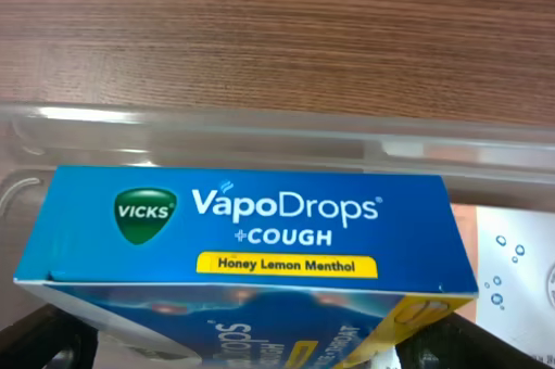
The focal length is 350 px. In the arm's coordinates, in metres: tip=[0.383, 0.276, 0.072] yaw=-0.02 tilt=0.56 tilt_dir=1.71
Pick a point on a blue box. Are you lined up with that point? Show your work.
Blue box: pixel (240, 269)
Spot straight below the gripper: (252, 301)
Error right in the picture ~ 0.002 m
Error up in the picture ~ 0.014 m
Picture right, in the arm's axes = (cos(yaw), sin(yaw)) = (cos(-0.02), sin(-0.02)) = (1.000, -0.020)
Picture up, in the arm's axes = (-sin(yaw), cos(yaw)) = (0.020, 1.000)
Move = error right * picture right + error up * picture up = 0.002 * (1.000, -0.020) + 0.014 * (0.020, 1.000) = (0.002, 0.014) m
Goal = tip + move = (0.383, 0.276) + (0.002, 0.014) = (0.385, 0.290) m
Distance to move = sqrt(0.002**2 + 0.014**2) = 0.014 m
Lined up (within 0.02 m)? 0.014 < 0.02, so yes
